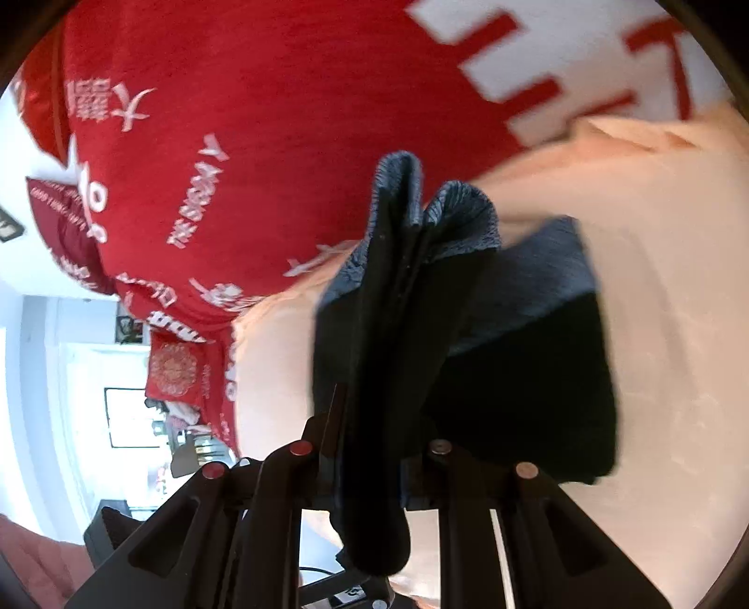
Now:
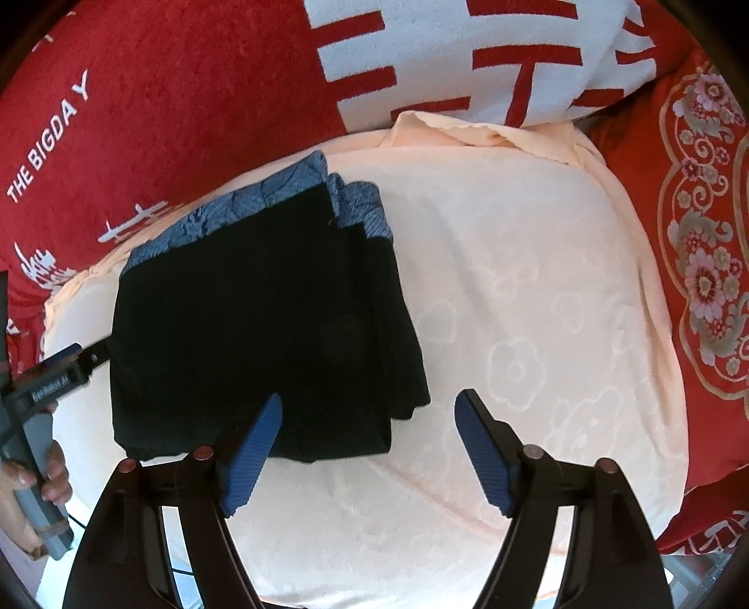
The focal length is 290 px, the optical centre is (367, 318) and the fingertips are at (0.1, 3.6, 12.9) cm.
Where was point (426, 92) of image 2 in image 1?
[591, 93]
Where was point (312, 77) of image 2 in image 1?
[469, 98]
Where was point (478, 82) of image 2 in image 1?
[635, 71]
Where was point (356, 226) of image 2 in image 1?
[555, 278]
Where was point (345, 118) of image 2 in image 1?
[518, 136]
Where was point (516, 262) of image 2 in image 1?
[711, 305]
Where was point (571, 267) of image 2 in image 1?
out of view
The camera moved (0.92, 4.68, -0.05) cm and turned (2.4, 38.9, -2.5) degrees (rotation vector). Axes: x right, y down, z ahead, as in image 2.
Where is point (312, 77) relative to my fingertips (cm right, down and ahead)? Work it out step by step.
Same point in image 1: (469, 98)
Lens distortion: too large to triangulate
Depth by eye: about 16.0 cm
Right of the camera: about -4.1 cm
Down from the camera: about -18.3 cm
Offset = (right, down, depth) - fingertips = (-4.1, -18.3, 16.0) - (0.1, 3.6, 12.9) = (-4.2, -21.9, 3.1) cm
Would closing now pinch that exact spot? no
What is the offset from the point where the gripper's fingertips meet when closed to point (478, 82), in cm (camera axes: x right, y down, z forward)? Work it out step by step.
Same point in image 1: (635, 71)
Lens distortion: too large to triangulate
Depth by eye: about 16.7 cm
Right of the camera: about 9.2 cm
Down from the camera: about -19.7 cm
Offset = (right, down, depth) - fingertips = (9.2, -19.7, 16.7) - (0.1, 3.6, 12.9) = (9.1, -23.3, 3.8) cm
Would closing now pinch that exact spot? no
